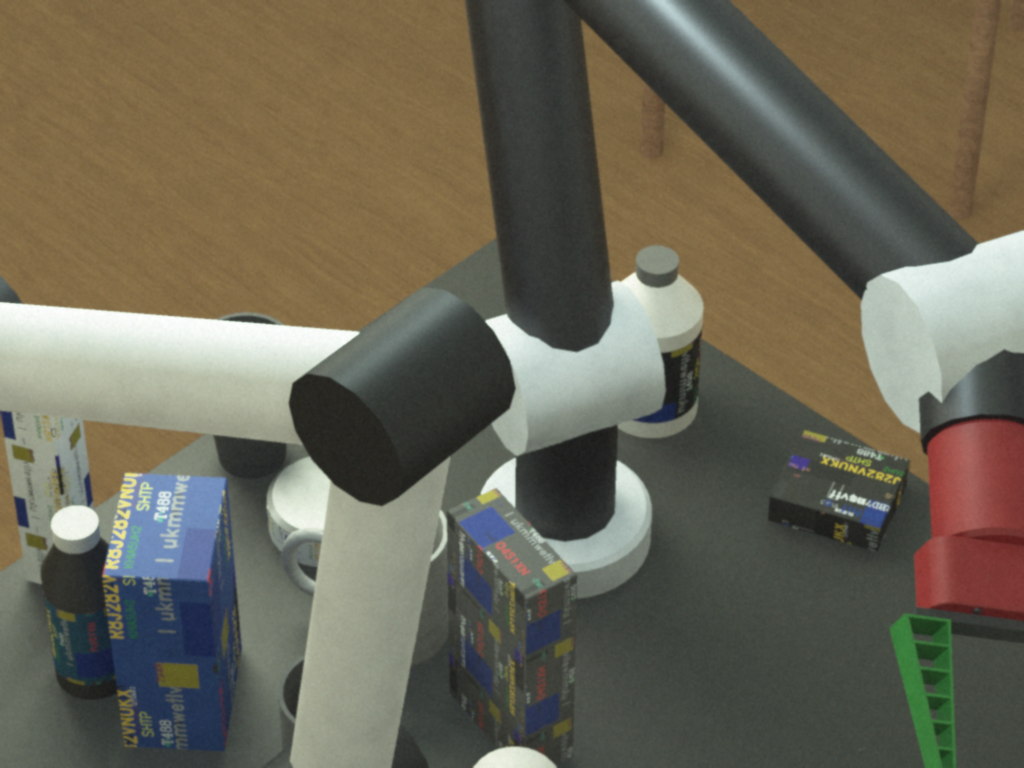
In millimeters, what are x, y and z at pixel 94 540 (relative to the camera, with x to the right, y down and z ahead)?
(-267, 100, 1989)

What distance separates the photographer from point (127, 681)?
1.994 metres

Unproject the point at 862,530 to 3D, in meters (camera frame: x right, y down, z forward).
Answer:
(0.243, 0.102, 2.158)

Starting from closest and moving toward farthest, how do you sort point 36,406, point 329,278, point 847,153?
point 36,406
point 847,153
point 329,278

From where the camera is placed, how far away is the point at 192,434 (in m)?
3.423

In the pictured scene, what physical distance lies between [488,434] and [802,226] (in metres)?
0.529

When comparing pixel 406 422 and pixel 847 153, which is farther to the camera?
pixel 847 153

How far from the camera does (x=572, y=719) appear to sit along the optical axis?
2008 millimetres

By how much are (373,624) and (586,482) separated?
50.6cm

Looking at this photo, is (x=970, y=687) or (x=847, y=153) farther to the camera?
(x=970, y=687)

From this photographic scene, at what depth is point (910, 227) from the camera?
1.737 m

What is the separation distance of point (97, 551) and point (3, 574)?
0.177 meters

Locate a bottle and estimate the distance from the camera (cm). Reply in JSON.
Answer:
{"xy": [78, 605], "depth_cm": 200.4}

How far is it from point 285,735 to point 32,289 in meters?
1.702

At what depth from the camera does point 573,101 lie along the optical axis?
1944 millimetres

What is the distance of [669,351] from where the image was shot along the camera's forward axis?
2190mm

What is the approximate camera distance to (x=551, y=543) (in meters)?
2.125

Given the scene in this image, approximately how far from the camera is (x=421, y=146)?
378.1 cm
